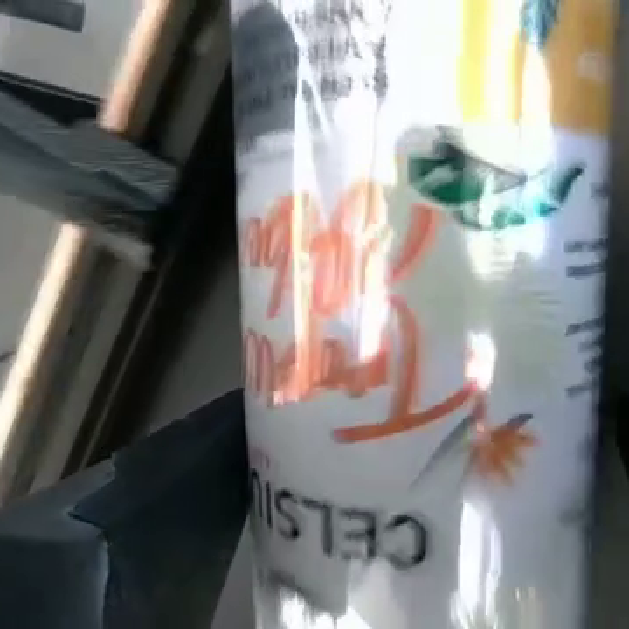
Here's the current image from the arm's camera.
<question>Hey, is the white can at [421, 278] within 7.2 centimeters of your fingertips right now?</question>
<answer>Yes.</answer>
